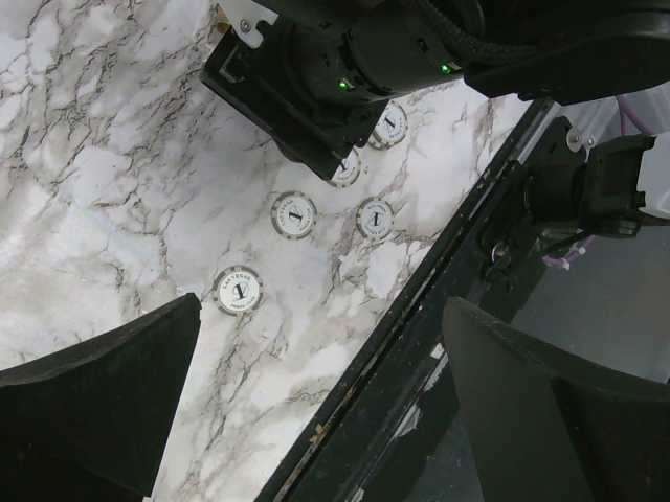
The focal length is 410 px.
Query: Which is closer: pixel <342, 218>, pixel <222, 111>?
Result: Pixel <222, 111>
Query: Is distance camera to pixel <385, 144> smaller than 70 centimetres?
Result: Yes
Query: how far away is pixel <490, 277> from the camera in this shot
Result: 45.1 centimetres
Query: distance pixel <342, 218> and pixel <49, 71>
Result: 23.2 centimetres
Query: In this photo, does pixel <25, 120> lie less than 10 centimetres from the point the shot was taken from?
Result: No
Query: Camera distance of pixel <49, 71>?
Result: 25.8 centimetres
